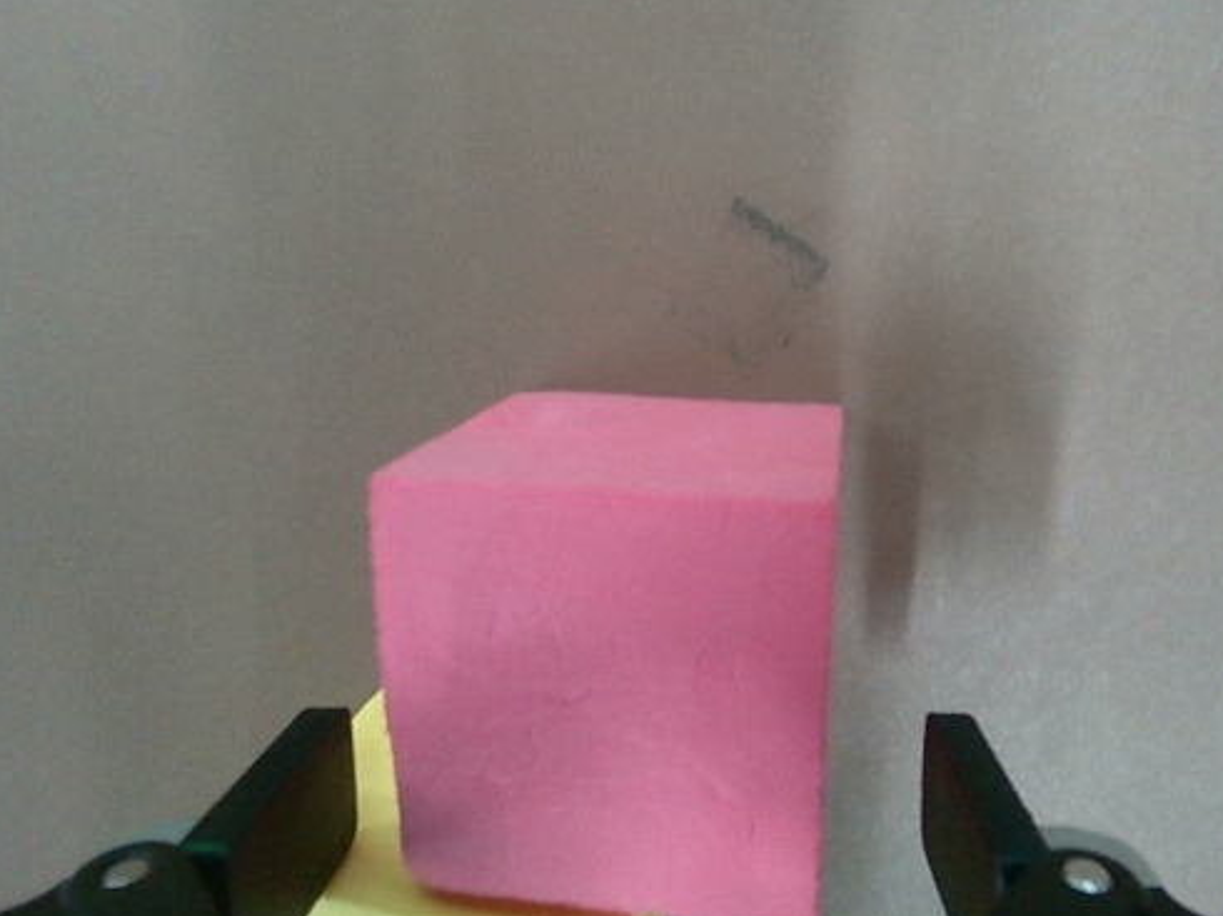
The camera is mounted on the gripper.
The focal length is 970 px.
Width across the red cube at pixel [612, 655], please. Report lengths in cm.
5.7 cm.
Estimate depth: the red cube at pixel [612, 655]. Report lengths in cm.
11.8 cm.
